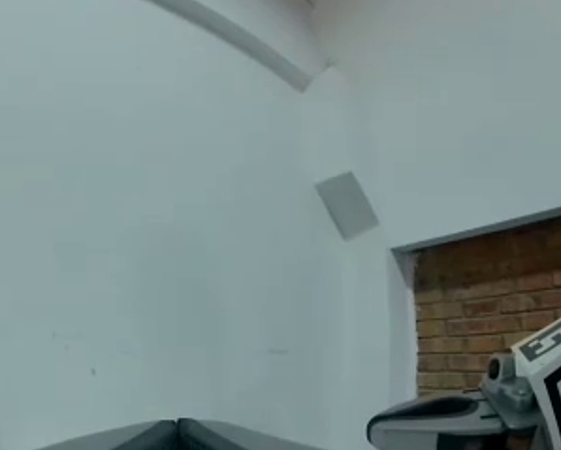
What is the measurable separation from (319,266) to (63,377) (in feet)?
2.760

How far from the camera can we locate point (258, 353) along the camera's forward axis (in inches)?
27.34

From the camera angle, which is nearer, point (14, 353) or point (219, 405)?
point (14, 353)

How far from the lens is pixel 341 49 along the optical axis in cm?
154.5

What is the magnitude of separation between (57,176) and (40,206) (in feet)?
0.247

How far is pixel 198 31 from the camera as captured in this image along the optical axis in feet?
3.143

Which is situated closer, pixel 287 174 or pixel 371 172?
pixel 287 174

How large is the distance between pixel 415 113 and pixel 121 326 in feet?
4.285

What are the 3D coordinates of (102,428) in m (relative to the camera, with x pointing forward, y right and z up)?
(0.355, -0.298, -0.366)

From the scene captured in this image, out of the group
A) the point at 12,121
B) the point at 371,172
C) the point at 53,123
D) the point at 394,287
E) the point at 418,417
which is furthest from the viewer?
the point at 371,172

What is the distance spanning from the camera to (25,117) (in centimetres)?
42.5

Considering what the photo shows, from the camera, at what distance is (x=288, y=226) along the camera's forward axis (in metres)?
0.942

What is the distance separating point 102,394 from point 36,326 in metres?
0.178

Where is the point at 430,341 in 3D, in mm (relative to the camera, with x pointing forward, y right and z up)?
(1061, 600, -415)

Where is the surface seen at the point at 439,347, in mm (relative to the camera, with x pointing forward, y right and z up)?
(1031, 627, -424)

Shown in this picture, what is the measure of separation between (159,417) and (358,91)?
5.016 ft

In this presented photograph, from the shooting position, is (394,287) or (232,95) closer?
(232,95)

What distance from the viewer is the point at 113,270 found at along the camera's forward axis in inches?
18.71

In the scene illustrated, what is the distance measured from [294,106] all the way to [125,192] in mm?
915

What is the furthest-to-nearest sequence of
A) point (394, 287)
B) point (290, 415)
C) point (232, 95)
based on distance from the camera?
point (394, 287)
point (232, 95)
point (290, 415)

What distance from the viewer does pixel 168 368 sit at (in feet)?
1.629

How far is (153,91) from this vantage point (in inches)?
27.58

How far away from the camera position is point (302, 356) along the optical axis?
819mm
